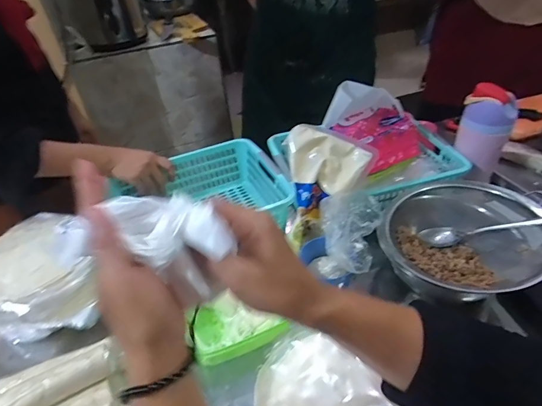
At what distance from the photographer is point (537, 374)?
11.98 inches

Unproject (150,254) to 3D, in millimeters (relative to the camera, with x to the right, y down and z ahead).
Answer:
(-78, 33, 229)

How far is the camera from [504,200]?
1.811 ft

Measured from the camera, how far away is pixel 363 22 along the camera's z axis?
0.885 metres

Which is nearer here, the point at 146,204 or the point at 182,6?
the point at 146,204

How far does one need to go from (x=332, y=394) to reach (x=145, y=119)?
1.158m

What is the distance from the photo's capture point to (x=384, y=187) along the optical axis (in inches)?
23.57

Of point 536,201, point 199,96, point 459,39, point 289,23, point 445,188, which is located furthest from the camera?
point 199,96

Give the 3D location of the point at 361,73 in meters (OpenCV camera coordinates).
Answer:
(0.233, -0.338, 0.934)

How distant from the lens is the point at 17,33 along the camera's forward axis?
575 millimetres

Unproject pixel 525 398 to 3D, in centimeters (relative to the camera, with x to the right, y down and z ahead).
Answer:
(20.8, 15.9, 30.8)

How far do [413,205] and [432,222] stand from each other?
0.133 ft

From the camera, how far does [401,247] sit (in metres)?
0.530

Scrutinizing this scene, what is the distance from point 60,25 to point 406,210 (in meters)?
1.112

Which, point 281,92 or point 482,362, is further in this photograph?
point 281,92

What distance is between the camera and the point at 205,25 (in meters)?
1.319

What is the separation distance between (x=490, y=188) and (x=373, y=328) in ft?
1.322

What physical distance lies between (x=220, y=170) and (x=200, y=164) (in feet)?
0.155

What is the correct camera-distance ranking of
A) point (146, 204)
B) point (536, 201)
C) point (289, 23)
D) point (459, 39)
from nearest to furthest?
point (146, 204) < point (536, 201) < point (289, 23) < point (459, 39)

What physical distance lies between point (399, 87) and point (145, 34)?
3.163 ft

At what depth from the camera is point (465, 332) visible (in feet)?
1.055

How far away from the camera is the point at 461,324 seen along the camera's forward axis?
12.72 inches

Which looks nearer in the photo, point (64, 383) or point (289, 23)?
point (64, 383)
